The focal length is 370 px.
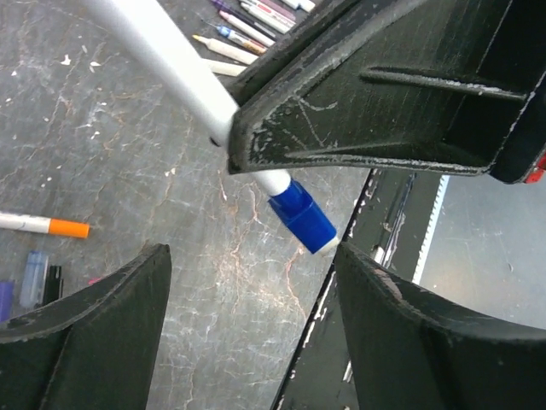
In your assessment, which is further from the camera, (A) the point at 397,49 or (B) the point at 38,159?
(B) the point at 38,159

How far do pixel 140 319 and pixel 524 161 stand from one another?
121mm

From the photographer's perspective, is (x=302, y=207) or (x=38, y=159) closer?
(x=302, y=207)

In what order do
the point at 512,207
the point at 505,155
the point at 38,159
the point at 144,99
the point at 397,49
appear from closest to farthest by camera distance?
the point at 397,49
the point at 505,155
the point at 38,159
the point at 144,99
the point at 512,207

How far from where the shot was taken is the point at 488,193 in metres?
0.62

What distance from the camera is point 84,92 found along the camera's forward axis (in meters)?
0.34

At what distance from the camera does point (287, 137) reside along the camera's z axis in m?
0.09

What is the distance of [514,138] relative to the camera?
0.11 metres

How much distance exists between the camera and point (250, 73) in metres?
0.09

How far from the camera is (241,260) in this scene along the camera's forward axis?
1.253 ft

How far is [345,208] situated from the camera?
46.7cm

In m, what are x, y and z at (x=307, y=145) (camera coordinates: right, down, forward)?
(0.009, -0.015, 0.097)

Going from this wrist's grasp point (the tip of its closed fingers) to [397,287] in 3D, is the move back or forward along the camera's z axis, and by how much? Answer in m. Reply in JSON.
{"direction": "back", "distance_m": 0.051}

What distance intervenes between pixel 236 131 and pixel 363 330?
68mm

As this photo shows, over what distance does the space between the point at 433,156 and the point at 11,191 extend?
321 millimetres

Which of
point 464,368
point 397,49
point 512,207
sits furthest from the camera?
point 512,207

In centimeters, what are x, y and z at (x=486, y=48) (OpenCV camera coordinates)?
(6.0, -4.4, 10.6)

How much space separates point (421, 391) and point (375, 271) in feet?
0.14

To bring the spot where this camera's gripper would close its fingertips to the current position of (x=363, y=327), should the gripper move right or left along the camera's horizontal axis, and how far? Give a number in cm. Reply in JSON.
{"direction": "right", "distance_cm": 3.5}

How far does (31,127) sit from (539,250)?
773 mm

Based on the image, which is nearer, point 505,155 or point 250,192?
point 505,155

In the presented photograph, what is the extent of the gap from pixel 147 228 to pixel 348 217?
246mm

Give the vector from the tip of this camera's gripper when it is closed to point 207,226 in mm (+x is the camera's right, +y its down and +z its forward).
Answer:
(-58, 3, 223)

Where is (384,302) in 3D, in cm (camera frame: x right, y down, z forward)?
(2.7, 2.4, 9.1)

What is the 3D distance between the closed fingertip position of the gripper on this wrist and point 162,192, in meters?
0.23

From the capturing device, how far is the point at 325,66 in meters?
0.08

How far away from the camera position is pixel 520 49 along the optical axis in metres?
0.10
